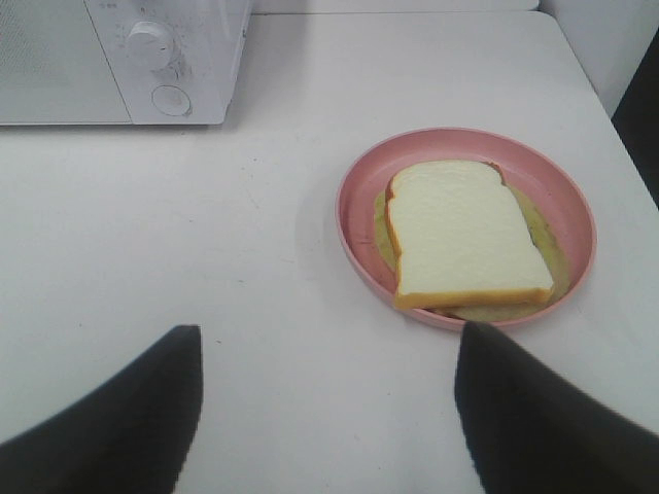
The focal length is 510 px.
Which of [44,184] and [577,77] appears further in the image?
[577,77]

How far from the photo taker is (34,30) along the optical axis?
44.3cm

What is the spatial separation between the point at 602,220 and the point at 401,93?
0.816ft

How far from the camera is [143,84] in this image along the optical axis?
0.484 m

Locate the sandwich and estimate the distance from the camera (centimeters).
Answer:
[467,237], 37.8 centimeters

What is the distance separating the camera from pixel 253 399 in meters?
0.356

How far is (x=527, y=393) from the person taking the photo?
3.41 inches

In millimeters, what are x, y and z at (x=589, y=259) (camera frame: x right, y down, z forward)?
(194, 24, 388)

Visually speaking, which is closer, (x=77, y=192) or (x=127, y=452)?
(x=127, y=452)

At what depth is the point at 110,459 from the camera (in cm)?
7.2

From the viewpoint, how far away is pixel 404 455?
0.331 m

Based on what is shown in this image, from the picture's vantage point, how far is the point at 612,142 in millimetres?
522

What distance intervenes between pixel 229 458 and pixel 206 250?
0.565 ft

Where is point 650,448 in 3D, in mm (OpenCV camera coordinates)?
(43, 30, 70)

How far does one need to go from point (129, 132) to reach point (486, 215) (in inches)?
14.68

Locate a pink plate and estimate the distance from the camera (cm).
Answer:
[361,197], 45.6 cm

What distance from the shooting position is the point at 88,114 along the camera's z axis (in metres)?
0.515

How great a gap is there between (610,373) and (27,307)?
0.437 metres

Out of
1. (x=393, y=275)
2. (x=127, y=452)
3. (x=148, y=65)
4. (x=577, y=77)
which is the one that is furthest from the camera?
(x=577, y=77)
